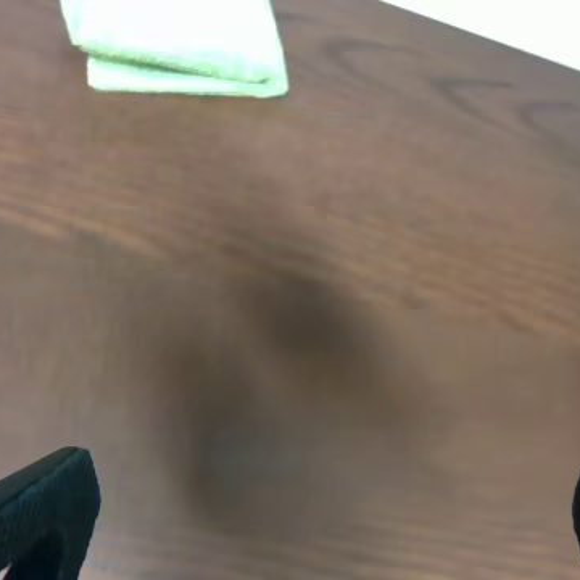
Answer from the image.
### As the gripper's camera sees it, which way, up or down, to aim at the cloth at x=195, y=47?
up

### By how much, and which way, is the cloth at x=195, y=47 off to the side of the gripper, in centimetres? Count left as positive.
9.8

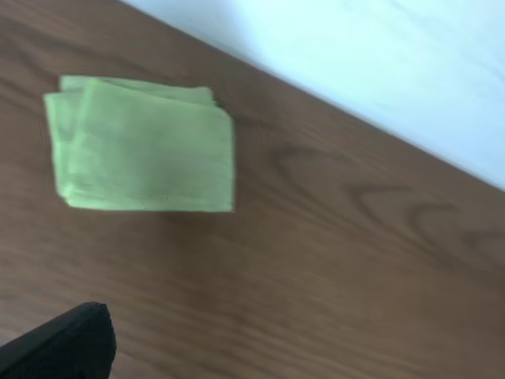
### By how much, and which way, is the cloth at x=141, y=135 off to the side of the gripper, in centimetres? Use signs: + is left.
14.7

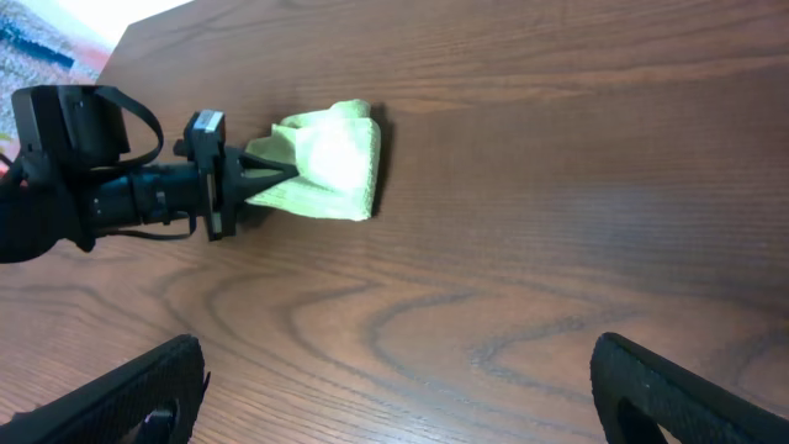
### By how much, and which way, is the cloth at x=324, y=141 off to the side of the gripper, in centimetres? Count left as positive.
6.9

